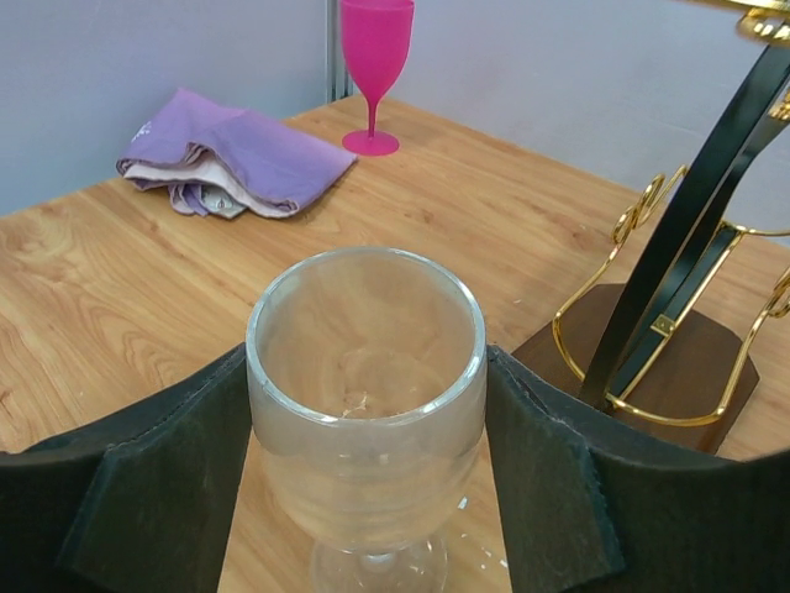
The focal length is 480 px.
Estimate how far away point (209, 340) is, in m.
0.355
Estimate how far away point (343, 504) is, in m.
0.116
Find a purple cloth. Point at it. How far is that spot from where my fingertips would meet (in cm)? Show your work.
Where the fingertips would meet: at (370, 356), depth ≈ 14.9 cm
Purple cloth: at (284, 166), depth ≈ 50.7 cm
Forward = object depth - fingertip depth = 50.7 - 14.9 = 35.8 cm
Right of the fingertips ≈ -10.6 cm
Down from the fingertips ≈ -15.4 cm
Straight-line distance = sqrt(forward^2 + right^2 + down^2) = sqrt(35.8^2 + (-10.6)^2 + (-15.4)^2) = 40.4 cm
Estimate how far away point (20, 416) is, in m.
0.296
